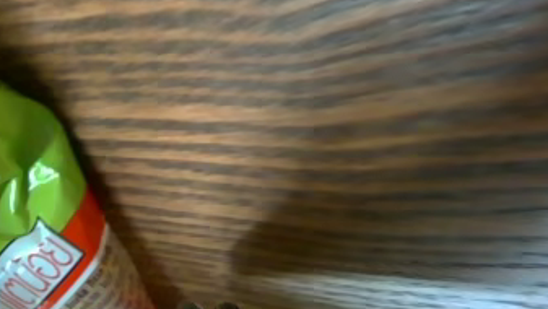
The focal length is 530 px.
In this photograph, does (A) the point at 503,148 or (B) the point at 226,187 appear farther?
(B) the point at 226,187

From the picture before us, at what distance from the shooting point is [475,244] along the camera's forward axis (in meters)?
0.082

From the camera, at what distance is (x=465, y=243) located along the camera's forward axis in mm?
83

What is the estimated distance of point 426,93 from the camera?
7.3cm

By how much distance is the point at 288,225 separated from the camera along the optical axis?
0.309ft

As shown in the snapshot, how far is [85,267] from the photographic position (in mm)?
102

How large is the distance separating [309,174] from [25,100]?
0.185 ft

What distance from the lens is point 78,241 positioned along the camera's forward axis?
3.96 inches

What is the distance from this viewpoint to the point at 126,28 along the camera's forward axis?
0.085 m

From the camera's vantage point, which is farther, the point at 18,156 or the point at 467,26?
the point at 18,156

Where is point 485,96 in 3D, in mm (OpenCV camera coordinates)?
(26, -7, 70)

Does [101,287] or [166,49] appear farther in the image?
[101,287]

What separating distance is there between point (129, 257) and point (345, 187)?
2.23 inches

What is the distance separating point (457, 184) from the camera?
0.078 metres

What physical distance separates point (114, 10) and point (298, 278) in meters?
0.058

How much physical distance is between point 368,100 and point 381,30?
10 millimetres

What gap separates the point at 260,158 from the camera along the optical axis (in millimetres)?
89

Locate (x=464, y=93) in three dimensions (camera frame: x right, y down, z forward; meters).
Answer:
(0.024, -0.008, 0.071)

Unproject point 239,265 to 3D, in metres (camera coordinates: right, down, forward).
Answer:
(-0.007, 0.022, 0.105)

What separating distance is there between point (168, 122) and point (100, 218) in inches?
1.18

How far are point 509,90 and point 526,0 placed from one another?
11 mm
